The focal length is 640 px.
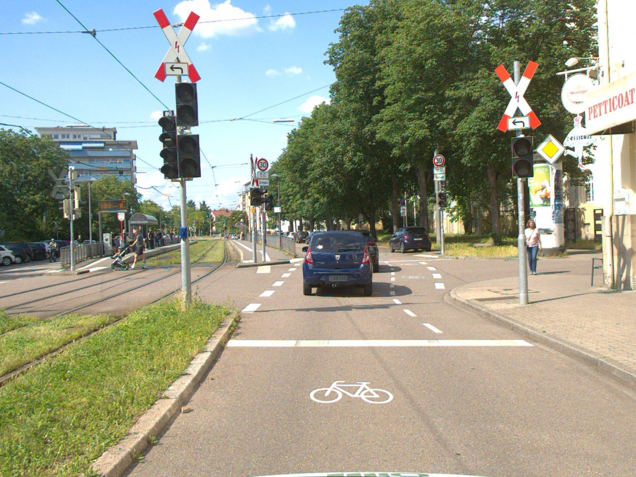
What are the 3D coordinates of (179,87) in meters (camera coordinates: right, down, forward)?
(-2.50, -2.59, 11.67)

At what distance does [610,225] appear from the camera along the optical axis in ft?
45.1

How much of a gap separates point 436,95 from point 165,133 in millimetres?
23046

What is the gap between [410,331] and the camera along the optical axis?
982cm

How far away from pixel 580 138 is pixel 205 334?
33.3 feet

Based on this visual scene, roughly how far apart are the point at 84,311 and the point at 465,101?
24773mm

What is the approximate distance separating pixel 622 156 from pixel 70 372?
1166cm

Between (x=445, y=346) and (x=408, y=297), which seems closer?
(x=445, y=346)

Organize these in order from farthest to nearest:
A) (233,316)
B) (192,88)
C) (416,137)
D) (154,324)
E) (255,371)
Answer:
(416,137) → (192,88) → (233,316) → (154,324) → (255,371)

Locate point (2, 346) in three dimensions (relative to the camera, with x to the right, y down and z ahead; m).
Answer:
(-4.29, 1.40, 8.91)

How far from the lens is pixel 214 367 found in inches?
281

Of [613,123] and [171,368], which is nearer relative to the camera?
[171,368]

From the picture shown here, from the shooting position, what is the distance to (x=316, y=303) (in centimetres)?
1349

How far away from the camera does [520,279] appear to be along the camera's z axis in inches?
671

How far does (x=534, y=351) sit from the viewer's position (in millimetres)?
8170

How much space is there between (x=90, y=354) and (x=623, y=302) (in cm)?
864

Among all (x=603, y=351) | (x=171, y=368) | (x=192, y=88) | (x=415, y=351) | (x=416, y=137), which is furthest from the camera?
(x=416, y=137)

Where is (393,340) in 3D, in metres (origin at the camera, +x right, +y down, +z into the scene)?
(1.06, 1.35, 8.92)

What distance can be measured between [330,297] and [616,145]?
7053mm

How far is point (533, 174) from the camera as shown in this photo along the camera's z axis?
90.8 feet

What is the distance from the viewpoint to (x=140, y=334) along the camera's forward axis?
344 inches

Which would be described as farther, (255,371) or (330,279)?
(330,279)

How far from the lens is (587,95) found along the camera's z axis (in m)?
14.2
